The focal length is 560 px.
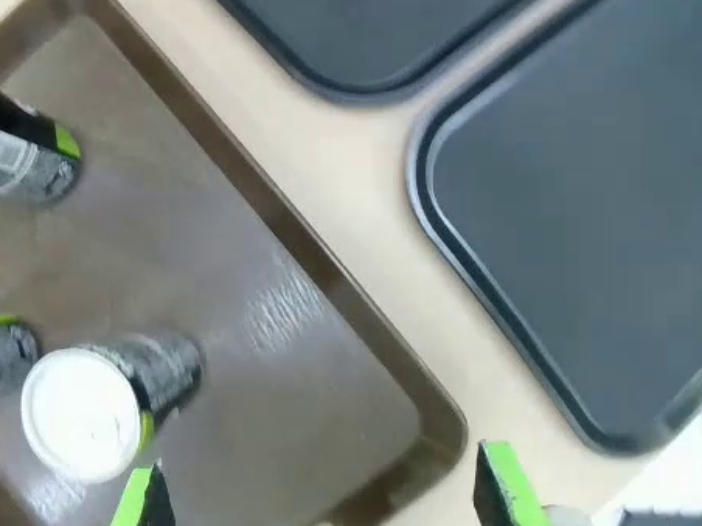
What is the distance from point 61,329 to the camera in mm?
306

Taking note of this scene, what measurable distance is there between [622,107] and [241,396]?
0.986ft

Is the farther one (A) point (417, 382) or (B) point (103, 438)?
(A) point (417, 382)

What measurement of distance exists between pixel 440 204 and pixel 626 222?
124 mm

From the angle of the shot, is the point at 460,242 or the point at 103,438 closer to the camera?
the point at 103,438

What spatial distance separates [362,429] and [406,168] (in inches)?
6.04

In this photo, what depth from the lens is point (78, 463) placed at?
191 mm

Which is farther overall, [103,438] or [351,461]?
[351,461]

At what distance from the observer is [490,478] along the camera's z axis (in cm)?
11.9

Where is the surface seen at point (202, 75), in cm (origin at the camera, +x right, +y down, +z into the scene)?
(-8.6, -11.4, 31.6)

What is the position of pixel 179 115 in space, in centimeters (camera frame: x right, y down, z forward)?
(-9.9, -8.8, 31.1)

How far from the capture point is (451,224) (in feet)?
1.051

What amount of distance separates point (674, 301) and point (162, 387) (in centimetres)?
31.6

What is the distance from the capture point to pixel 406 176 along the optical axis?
32.2 centimetres

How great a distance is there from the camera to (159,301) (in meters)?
0.310

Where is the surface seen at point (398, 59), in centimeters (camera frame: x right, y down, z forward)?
(2.9, -12.1, 32.0)

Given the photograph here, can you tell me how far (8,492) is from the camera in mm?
303

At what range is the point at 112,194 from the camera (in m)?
0.309

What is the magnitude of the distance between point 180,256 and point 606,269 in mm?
257

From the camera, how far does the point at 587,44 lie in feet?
1.077

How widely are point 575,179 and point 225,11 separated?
9.29 inches
